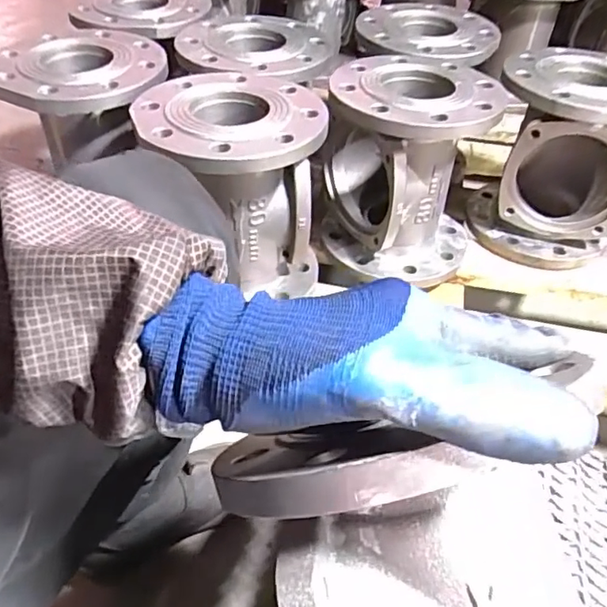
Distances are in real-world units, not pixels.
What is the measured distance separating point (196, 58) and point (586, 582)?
0.66m

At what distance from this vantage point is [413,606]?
9.47 inches

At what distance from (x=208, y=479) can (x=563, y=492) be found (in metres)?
0.36

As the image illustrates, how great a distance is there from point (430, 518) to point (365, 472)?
0.06 m

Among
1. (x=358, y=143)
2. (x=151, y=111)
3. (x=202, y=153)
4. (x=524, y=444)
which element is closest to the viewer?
(x=524, y=444)

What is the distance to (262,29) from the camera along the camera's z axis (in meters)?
0.73

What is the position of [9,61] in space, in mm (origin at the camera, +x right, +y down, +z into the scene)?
(-324, -267, 623)

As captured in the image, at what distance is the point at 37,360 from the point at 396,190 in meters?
0.48

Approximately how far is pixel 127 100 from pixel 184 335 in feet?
1.54

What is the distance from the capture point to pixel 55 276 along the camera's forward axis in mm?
201

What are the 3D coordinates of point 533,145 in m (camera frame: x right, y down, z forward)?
(0.277, -0.191, 0.679)

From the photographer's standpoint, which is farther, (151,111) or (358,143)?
(358,143)

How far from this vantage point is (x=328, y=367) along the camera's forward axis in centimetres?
19.4

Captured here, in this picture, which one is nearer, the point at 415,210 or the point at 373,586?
the point at 373,586

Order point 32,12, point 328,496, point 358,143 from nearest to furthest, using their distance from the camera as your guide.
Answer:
point 328,496 < point 358,143 < point 32,12

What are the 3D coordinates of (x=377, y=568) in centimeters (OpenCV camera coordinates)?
(3.2, 11.5, 25.0)

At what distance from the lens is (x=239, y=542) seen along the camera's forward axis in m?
0.66

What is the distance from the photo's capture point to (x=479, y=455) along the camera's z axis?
0.20m

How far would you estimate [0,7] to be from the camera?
1767mm

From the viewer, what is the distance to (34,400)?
21.6 cm

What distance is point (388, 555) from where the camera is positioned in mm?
248

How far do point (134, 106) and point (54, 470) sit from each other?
0.41 m

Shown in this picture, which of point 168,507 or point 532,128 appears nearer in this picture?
point 168,507
